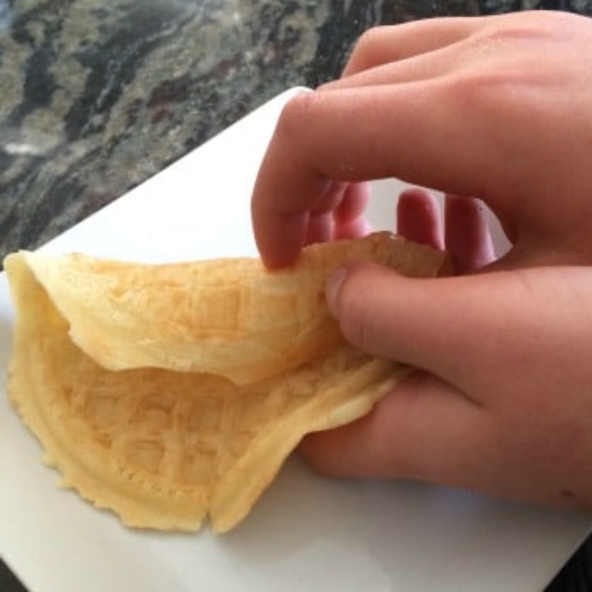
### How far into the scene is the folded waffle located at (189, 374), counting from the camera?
331 millimeters

